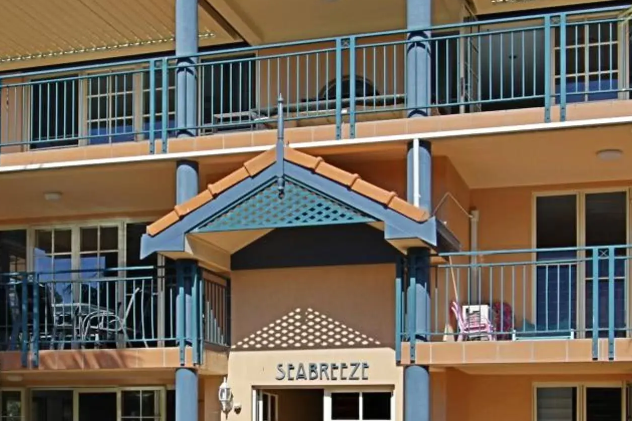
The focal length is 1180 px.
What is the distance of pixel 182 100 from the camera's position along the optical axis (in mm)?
15096

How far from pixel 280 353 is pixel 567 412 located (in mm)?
3986

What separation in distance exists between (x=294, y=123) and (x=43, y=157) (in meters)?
3.38

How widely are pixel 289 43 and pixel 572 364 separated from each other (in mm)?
5165

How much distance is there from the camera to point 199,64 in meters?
15.2

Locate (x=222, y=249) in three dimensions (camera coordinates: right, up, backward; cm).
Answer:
(-119, -51, -1507)

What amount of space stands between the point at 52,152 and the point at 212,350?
3.38m

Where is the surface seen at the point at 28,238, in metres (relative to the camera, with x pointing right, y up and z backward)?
(-4.42, -0.43, -18.03)

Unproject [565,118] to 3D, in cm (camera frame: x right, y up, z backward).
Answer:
(286, 105, -1366)

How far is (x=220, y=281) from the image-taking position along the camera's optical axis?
15.3 m

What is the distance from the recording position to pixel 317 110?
16023 millimetres

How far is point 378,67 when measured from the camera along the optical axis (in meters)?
16.5

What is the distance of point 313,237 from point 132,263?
11.3ft

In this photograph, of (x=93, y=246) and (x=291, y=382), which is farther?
(x=93, y=246)

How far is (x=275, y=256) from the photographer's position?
15.3m

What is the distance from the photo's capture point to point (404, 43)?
47.6ft

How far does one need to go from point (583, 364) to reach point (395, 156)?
138 inches

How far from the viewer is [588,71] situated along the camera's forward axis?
45.8 feet

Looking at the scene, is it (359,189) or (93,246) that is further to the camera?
(93,246)

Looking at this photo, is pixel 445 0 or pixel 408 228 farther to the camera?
pixel 445 0

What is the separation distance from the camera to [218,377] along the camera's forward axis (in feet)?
50.5
